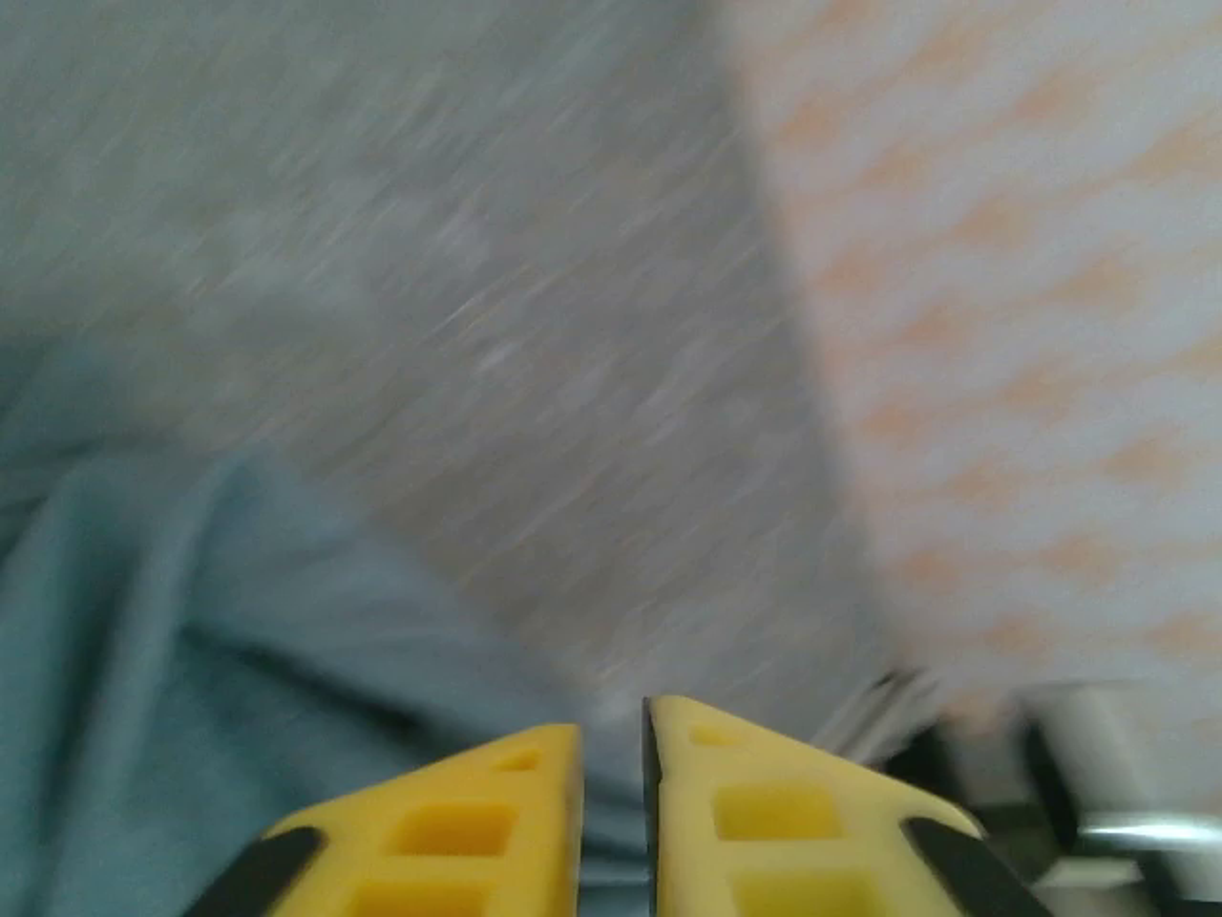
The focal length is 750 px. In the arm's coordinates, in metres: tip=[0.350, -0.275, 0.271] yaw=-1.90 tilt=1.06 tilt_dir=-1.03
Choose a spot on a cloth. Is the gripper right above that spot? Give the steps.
Cloth: at (172, 650)
Going straight down, the gripper lands at: (105, 705)
Gap right in the picture ≈ 0.020 m
Gap up in the picture ≈ 0.018 m
Picture right, in the arm's axes = (cos(yaw), sin(yaw)) = (cos(-1.90), sin(-1.90)) = (-0.323, -0.946)
Picture up, in the arm's axes = (-sin(yaw), cos(yaw)) = (0.946, -0.323)
Move = gap right · picture right + gap up · picture up = 0.020 · (-0.323, -0.946) + 0.018 · (0.946, -0.323) = (0.011, -0.025) m
Goal = tip + move = (0.350, -0.275) + (0.011, -0.025) = (0.361, -0.300) m
Distance to move = √(0.011² + (-0.025)²) = 0.027 m
Lined up (within 0.02 m)? 0.027 ≥ 0.02, so no
